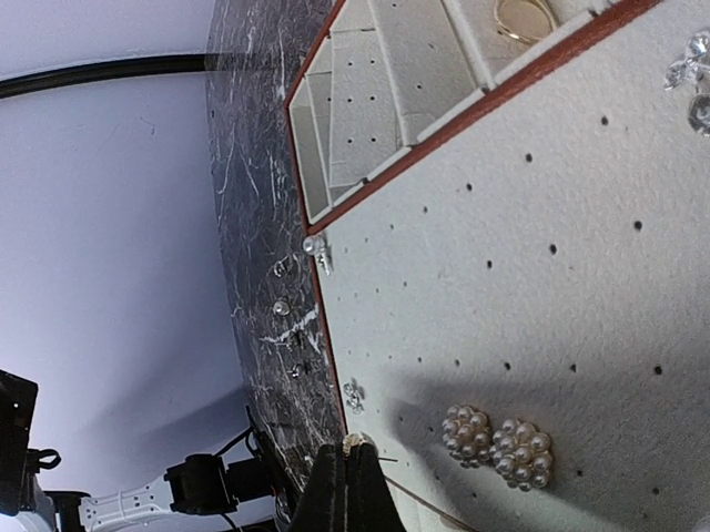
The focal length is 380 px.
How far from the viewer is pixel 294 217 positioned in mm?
237

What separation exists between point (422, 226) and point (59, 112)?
0.843 metres

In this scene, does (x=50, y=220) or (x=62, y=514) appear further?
(x=50, y=220)

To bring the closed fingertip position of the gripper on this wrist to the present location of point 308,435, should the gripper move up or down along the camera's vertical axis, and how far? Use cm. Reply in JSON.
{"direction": "down", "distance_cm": 8.5}

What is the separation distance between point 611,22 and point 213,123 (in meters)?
0.626

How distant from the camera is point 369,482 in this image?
0.238 feet

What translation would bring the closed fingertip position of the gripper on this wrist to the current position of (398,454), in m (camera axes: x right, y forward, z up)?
(0.016, 0.011, -0.005)

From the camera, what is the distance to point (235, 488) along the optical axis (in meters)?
0.455

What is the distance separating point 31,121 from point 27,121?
12 millimetres

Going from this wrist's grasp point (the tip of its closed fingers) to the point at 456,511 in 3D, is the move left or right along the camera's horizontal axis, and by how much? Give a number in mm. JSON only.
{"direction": "right", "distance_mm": 28}

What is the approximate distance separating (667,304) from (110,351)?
0.758 m

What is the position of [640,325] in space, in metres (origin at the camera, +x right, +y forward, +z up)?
(0.038, 0.038, -0.007)

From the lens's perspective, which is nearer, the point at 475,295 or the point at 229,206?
the point at 475,295

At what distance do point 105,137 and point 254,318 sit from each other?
0.528 metres

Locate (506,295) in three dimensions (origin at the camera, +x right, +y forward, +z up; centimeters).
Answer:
(2.8, 6.1, -0.5)

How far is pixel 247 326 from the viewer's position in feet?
1.597

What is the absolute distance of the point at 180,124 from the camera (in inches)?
27.02

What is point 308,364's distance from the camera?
254 mm

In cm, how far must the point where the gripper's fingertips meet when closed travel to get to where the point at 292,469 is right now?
34.8

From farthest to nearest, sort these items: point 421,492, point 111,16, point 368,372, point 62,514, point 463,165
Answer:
1. point 111,16
2. point 62,514
3. point 368,372
4. point 421,492
5. point 463,165

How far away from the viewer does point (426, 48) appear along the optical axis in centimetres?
7.9

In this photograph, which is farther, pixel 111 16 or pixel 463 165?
pixel 111 16

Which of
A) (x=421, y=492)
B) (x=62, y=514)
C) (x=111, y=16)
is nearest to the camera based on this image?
(x=421, y=492)

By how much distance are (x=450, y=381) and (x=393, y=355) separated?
24mm

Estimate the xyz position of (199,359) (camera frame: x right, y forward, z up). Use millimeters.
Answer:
(-275, 671, -176)

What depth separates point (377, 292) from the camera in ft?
0.339

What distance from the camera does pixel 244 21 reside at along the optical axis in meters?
0.308
